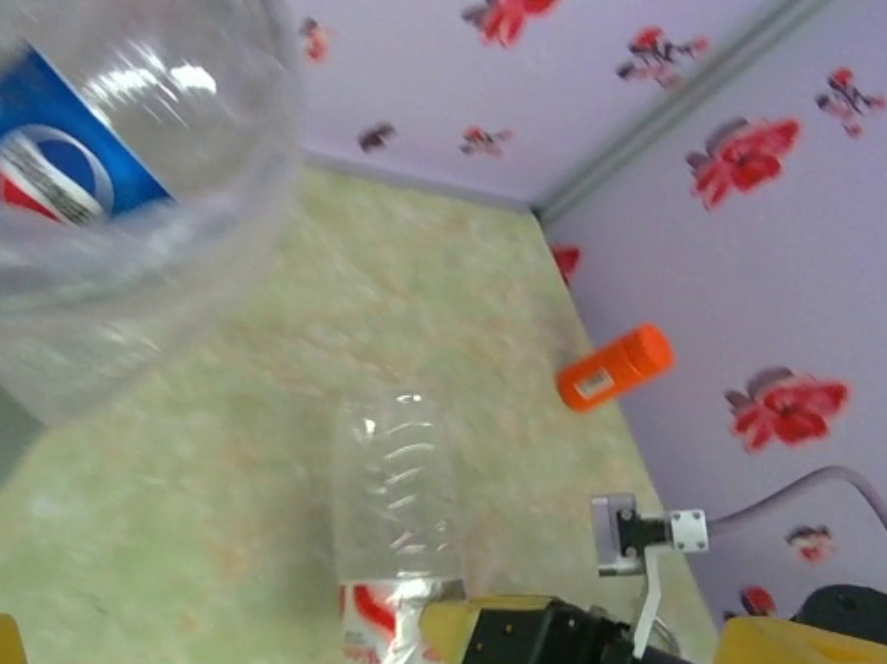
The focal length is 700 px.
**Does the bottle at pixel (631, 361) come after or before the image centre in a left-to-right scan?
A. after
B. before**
A

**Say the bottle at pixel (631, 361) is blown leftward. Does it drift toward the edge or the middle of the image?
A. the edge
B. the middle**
B

